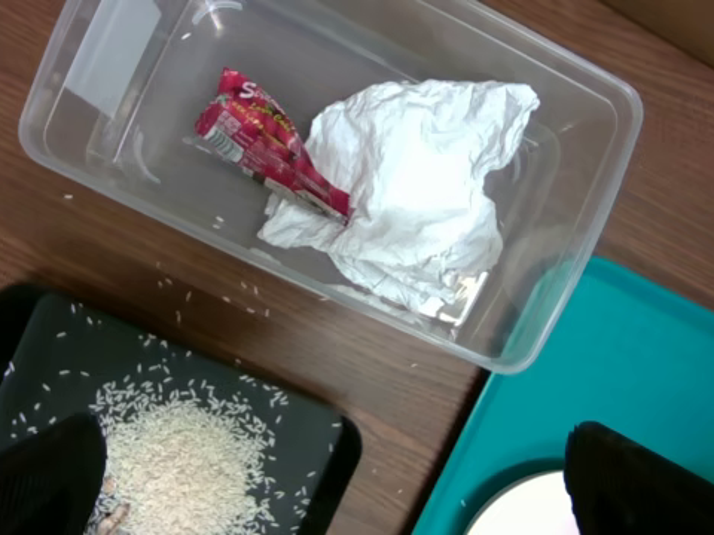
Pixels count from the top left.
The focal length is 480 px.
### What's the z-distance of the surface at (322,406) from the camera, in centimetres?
37.2

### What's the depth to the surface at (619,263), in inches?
15.8

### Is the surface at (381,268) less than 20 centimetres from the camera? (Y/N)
N.

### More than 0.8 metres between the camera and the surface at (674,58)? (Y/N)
N.

